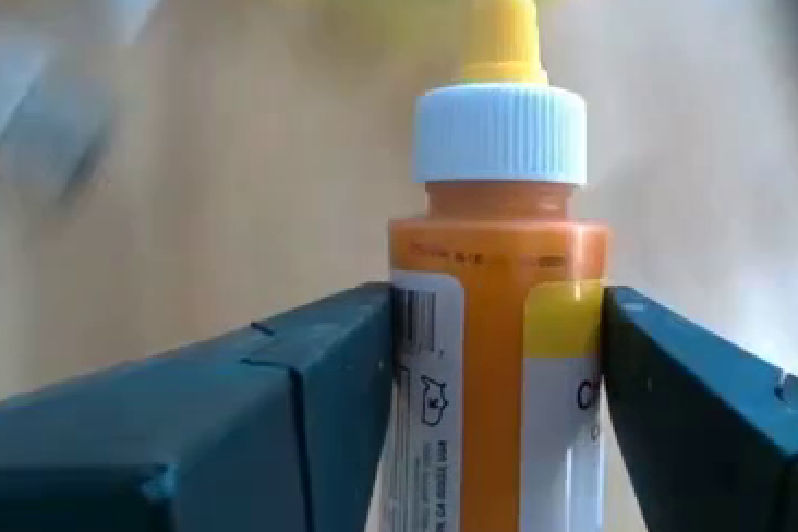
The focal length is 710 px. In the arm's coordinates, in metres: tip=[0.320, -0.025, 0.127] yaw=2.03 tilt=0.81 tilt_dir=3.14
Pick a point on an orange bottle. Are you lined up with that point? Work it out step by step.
Orange bottle: pixel (496, 271)
Spot straight below the gripper: (507, 313)
Offset right in the image ≈ -0.011 m
Offset up in the image ≈ 0.002 m
Image right, in the arm's axes = (cos(yaw), sin(yaw)) = (cos(2.03), sin(2.03)) = (-0.443, 0.896)
Image up, in the arm's axes = (-sin(yaw), cos(yaw)) = (-0.896, -0.443)
Move = offset right × image right + offset up × image up = -0.011 × (-0.443, 0.896) + 0.002 × (-0.896, -0.443) = (0.003, -0.011) m
New position = tip + move = (0.320, -0.025) + (0.003, -0.011) = (0.323, -0.036) m
Distance to move = √(0.003² + (-0.011)²) = 0.011 m
Lined up (within 0.02 m)? 0.011 < 0.02, so yes
